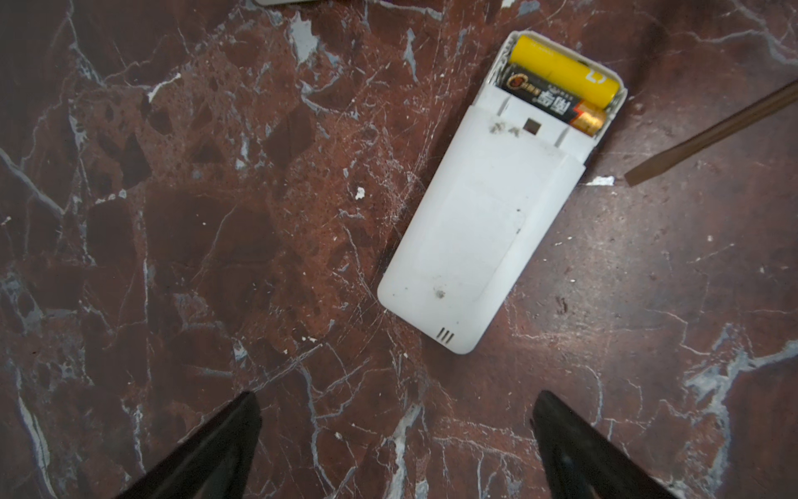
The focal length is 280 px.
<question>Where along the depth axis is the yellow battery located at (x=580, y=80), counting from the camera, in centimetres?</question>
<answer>11.0 centimetres</answer>
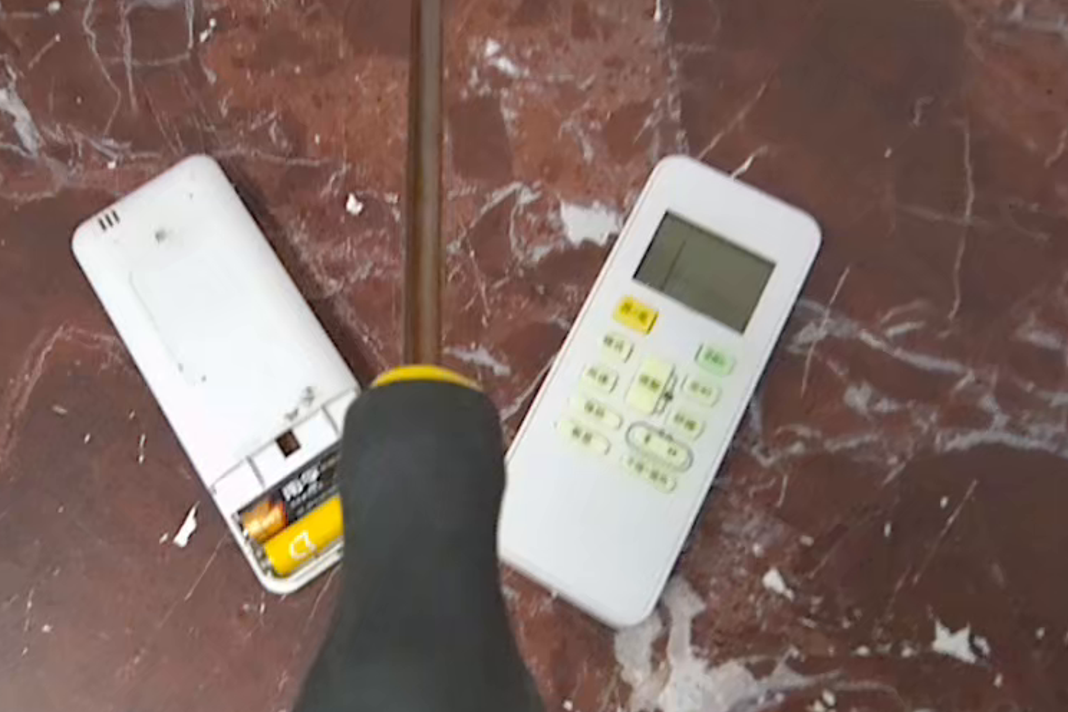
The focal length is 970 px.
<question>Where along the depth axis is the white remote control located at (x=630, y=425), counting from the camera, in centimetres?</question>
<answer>28.1 centimetres</answer>
